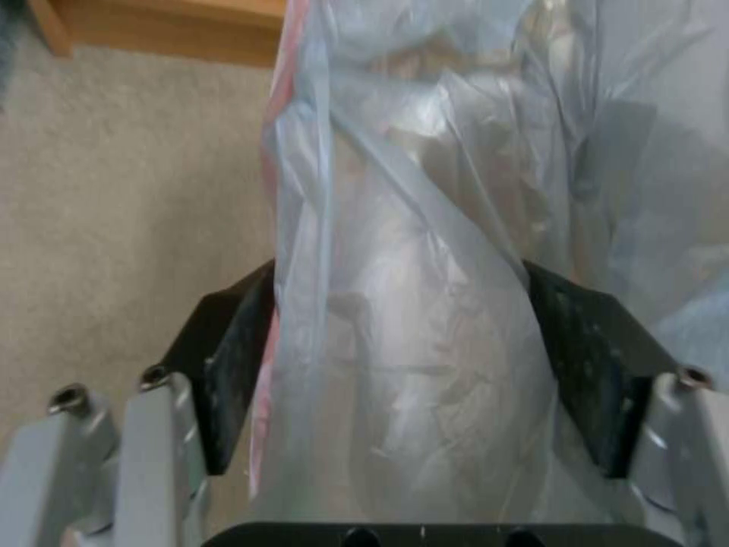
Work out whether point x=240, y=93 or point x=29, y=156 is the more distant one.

Point x=240, y=93.

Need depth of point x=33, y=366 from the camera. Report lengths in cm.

28 centimetres.

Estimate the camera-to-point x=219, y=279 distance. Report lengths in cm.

34 centimetres.

